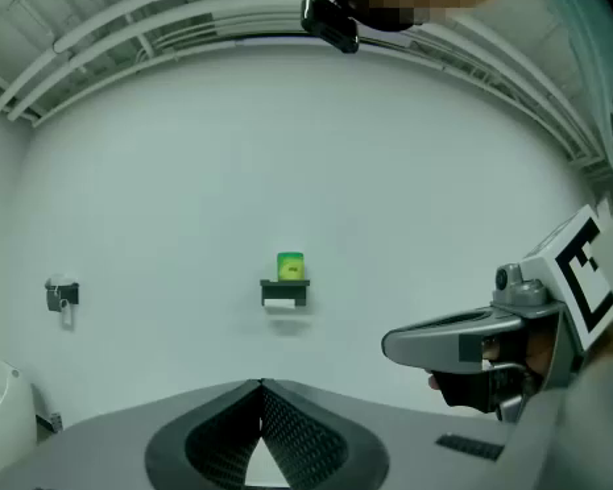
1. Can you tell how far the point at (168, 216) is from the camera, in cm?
73.5
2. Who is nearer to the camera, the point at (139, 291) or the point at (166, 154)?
point at (139, 291)
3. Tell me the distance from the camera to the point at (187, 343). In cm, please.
63.4
